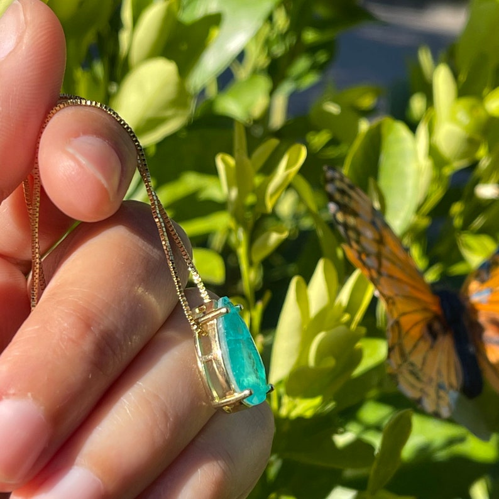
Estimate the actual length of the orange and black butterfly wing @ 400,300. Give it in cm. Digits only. 5.7
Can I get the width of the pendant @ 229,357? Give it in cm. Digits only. 0.9
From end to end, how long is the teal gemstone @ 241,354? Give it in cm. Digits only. 1.8
